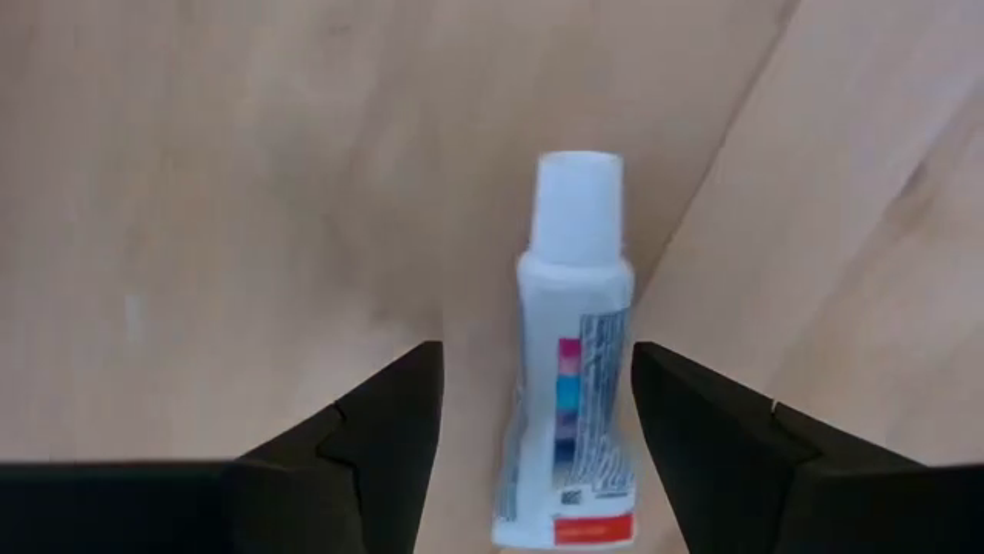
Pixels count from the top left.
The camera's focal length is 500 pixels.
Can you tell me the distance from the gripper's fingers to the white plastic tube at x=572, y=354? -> 1.4 cm away.
